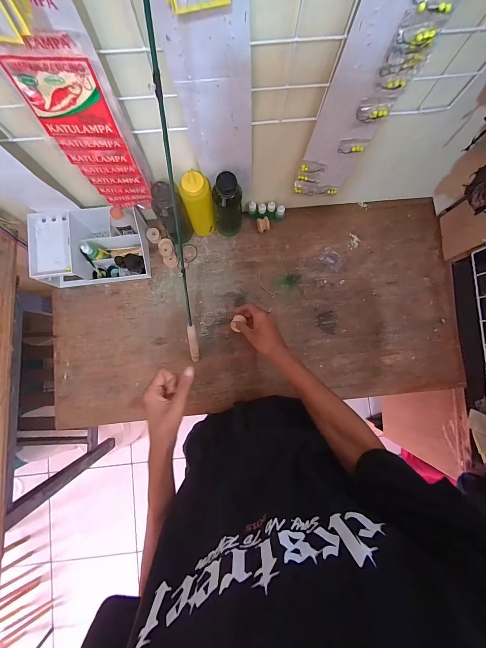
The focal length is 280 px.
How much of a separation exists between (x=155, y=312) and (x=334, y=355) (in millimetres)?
451

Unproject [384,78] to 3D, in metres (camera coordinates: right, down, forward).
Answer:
(0.180, -0.311, 0.356)

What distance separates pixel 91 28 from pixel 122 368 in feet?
1.89

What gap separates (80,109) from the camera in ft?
1.18

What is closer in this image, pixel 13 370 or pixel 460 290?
pixel 13 370

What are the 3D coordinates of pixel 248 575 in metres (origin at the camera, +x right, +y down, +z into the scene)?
(0.005, 0.210, 0.235)

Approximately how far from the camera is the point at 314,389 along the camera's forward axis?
493 millimetres

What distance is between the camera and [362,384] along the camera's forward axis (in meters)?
0.67

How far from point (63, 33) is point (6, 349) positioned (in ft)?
1.84

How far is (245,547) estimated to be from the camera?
0.26 meters

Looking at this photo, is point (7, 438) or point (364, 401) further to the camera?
point (364, 401)

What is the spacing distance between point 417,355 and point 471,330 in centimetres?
17.1

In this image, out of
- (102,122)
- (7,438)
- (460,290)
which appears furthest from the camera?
(460,290)

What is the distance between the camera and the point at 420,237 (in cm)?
70.4

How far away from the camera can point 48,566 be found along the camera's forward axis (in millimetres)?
1256

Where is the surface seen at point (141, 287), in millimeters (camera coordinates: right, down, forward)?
(-250, -90, 695)

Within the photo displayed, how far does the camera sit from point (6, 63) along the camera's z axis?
0.31 m

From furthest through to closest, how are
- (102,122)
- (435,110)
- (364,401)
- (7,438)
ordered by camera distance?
(364,401) > (7,438) > (435,110) > (102,122)

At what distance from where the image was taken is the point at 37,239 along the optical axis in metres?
0.62

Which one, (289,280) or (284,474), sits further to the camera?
(289,280)

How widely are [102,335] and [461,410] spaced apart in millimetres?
964

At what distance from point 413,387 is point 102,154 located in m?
0.80

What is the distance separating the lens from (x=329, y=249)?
28.01 inches
